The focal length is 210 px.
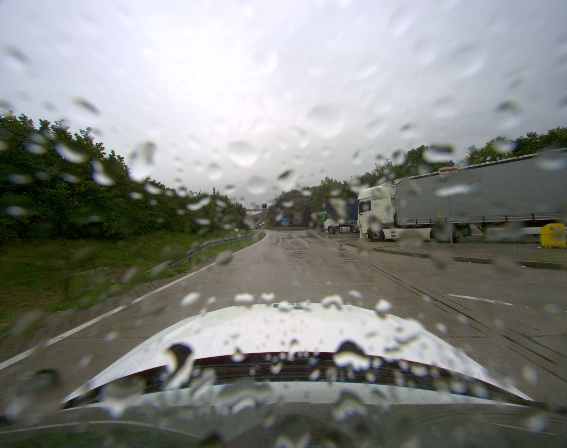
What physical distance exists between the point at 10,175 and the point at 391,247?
14475 millimetres

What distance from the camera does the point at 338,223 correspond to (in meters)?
29.1

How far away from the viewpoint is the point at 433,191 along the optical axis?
12083 mm

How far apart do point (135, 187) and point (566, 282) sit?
15.6 meters

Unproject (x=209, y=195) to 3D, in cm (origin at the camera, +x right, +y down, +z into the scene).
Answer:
(-873, -297, 2380)

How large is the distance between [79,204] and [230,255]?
6.30 metres

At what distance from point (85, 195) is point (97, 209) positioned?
795 millimetres

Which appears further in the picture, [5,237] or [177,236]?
[177,236]

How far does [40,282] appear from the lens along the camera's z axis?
5853 millimetres

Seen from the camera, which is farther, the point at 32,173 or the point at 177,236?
the point at 177,236

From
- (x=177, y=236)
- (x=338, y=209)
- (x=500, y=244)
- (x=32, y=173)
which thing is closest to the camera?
(x=32, y=173)

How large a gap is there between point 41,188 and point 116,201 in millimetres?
2292

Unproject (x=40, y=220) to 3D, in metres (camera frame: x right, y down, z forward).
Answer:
(-8.55, -0.06, 7.34)

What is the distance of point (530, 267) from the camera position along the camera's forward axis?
5831 mm

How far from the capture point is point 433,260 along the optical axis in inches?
300

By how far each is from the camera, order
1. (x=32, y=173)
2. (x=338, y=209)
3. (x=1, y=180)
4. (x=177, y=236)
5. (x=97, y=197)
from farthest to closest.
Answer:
(x=338, y=209) > (x=177, y=236) > (x=97, y=197) > (x=32, y=173) > (x=1, y=180)

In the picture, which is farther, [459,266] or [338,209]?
[338,209]

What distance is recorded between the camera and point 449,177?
9.23 m

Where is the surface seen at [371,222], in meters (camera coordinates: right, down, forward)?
(5.84, 0.00, 14.76)

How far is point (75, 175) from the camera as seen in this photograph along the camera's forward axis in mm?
8700

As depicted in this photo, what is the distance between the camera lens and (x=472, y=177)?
8859 mm

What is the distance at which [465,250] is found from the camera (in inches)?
324

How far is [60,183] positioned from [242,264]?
25.7 feet
